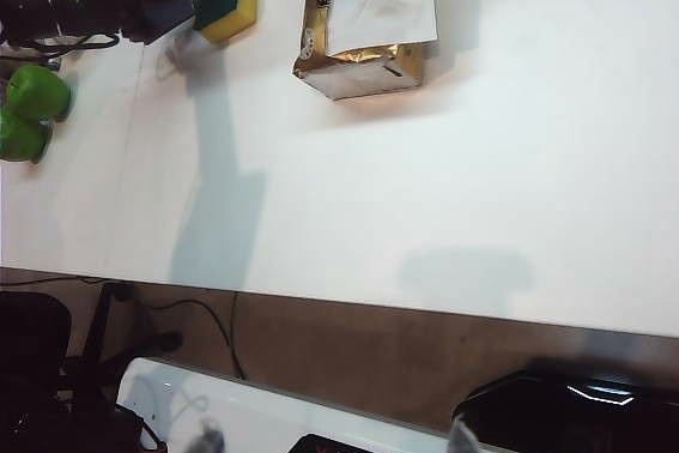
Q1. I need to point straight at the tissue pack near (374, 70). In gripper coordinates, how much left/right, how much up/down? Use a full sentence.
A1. The sideways and vertical offset from the gripper's axis to the tissue pack near (374, 70) is 11 millimetres to the left and 40 millimetres down.

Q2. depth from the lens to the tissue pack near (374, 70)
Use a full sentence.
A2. Looking through the camera, the tissue pack near (374, 70) is about 419 millimetres away.

